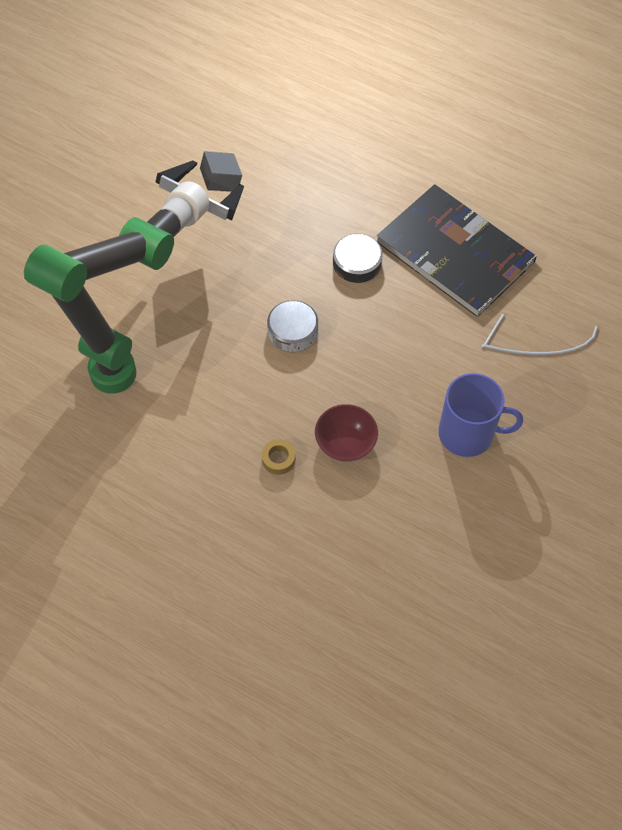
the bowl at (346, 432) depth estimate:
181 centimetres
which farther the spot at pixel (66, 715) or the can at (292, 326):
the can at (292, 326)
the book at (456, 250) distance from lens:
196 centimetres
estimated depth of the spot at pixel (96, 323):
167 centimetres
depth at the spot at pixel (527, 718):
160 centimetres
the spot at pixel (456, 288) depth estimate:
193 centimetres
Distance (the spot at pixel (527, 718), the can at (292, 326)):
72 centimetres
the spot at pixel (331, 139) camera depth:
211 centimetres
